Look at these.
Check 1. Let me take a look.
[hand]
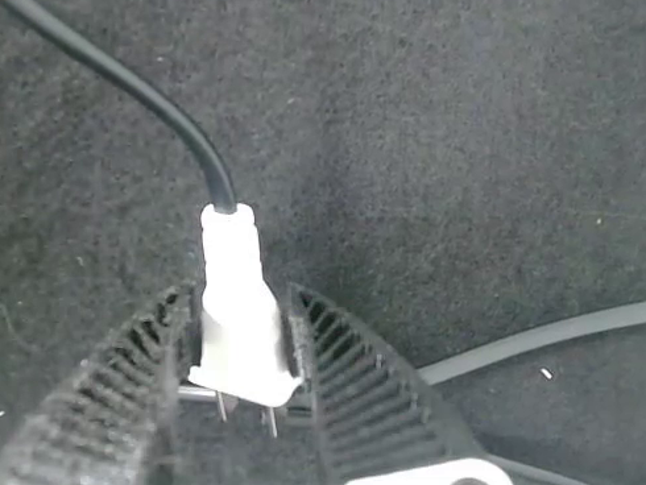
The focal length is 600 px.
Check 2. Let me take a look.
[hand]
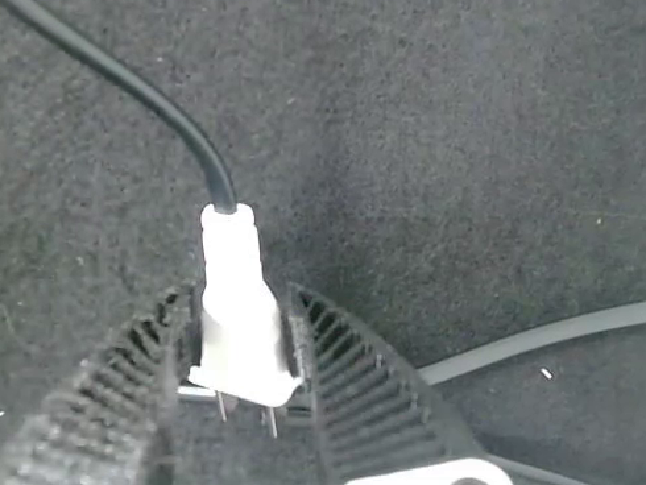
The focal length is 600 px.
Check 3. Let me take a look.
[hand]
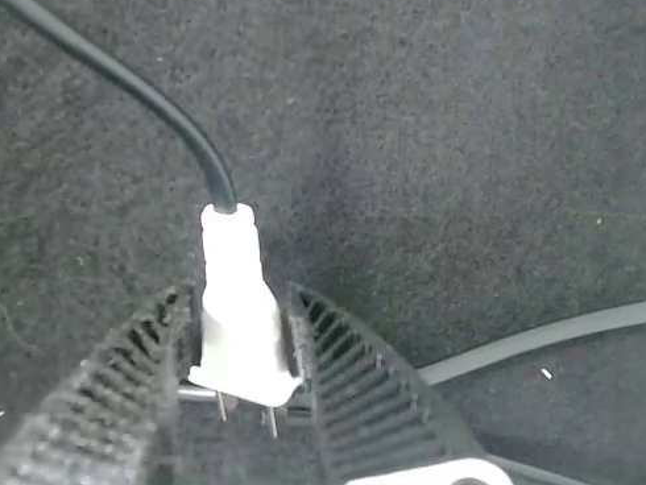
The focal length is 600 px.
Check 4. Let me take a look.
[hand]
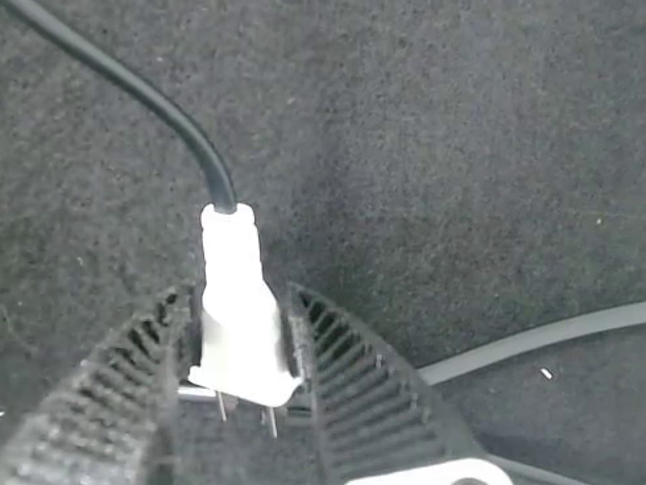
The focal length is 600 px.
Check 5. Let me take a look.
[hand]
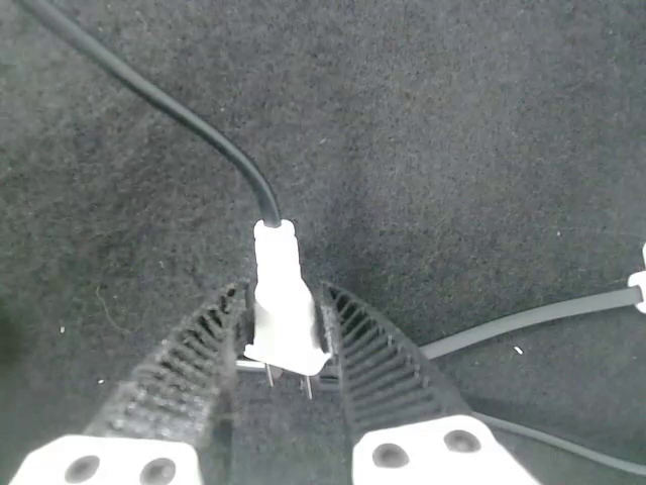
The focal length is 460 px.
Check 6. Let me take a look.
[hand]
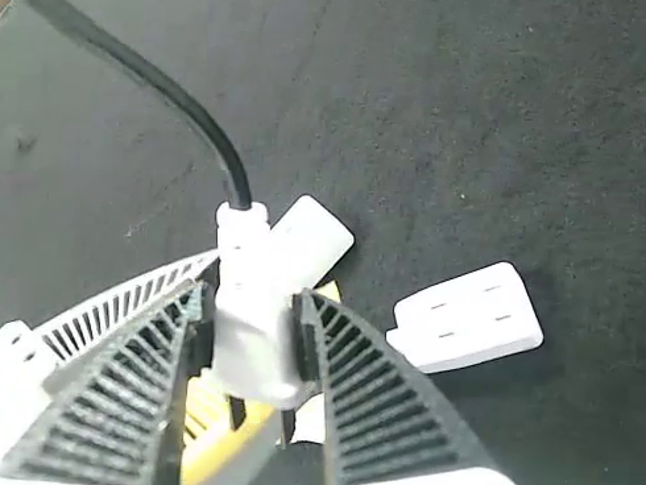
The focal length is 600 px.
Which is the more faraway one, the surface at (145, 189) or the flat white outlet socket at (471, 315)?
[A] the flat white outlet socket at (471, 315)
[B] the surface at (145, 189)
B
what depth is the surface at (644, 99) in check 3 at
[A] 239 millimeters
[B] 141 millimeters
B
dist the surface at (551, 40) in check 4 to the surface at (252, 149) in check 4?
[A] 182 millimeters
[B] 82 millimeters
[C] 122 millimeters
B
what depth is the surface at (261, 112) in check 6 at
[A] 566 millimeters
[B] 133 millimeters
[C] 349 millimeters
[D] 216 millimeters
C
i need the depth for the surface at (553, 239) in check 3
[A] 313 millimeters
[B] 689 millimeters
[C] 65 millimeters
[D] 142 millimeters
D
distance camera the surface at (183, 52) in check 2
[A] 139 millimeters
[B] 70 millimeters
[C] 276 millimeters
A
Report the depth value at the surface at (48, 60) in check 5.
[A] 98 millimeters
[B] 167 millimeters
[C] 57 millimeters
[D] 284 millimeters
B
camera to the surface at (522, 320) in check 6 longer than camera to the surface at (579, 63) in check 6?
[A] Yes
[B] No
B
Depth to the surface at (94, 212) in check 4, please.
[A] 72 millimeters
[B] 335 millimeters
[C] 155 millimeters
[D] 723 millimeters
C
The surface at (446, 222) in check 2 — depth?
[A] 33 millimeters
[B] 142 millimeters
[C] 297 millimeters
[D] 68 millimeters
B
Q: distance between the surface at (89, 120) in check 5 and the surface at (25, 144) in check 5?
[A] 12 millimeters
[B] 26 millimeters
B
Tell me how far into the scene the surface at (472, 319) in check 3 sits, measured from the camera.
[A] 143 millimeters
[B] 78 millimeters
A
